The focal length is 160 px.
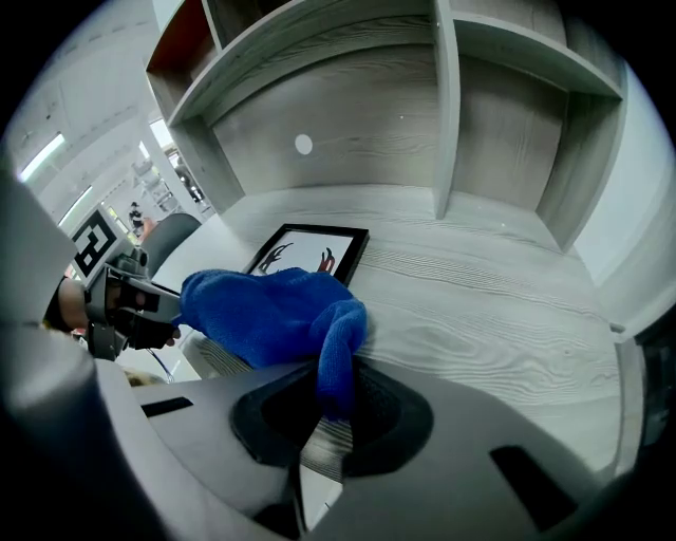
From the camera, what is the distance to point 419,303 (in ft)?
0.496

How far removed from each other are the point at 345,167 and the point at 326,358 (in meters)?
0.391

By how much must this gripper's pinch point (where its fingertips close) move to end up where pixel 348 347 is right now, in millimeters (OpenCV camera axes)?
(13, -6, -10)

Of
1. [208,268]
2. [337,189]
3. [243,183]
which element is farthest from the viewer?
[243,183]

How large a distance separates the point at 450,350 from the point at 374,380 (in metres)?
0.094

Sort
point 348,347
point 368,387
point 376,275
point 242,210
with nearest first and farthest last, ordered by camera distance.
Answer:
point 368,387, point 348,347, point 376,275, point 242,210

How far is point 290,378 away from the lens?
74 mm

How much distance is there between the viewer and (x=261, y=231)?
1.003 feet

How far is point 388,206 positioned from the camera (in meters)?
0.270

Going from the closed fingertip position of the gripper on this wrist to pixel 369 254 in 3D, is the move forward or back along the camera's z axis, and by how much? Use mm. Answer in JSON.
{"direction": "forward", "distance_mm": 100}

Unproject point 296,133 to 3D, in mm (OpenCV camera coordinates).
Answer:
(-100, -336, 304)

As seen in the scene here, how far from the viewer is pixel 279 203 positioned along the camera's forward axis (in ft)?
1.246

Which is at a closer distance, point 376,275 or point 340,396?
point 340,396

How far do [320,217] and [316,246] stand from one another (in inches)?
3.74

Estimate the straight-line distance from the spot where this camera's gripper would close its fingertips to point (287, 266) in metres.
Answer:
0.135

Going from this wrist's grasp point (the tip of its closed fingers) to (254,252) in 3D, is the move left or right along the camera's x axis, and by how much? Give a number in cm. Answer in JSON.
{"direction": "left", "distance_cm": 14.5}

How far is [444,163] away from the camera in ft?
0.542

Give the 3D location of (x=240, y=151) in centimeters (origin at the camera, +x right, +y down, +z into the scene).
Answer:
(-30.3, -37.8, 37.7)

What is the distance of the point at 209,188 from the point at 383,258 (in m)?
0.565

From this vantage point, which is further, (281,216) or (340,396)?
(281,216)

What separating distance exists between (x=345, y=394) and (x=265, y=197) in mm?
526

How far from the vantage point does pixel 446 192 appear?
0.602ft

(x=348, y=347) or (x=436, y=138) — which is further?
(x=436, y=138)

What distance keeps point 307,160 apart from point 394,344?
43.5 centimetres

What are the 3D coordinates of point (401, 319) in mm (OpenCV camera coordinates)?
(62, 45, 146)

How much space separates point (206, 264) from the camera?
28.4cm

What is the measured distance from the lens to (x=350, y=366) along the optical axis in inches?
3.51
